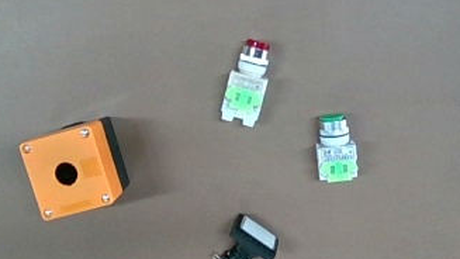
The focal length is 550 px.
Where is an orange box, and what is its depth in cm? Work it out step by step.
Pixel: (76, 169)
Endpoints: (63, 129), (89, 209)
Apparent size = sqrt((89 - 63)^2 + (209 - 129)^2) = 84 px
True size: about 7.8 cm
Distance = focal length * true size / apparent size = 550 * 7.8 / 84 = 51.1 cm
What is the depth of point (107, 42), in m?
0.55
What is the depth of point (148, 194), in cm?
56.8
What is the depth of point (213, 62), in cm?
54.6
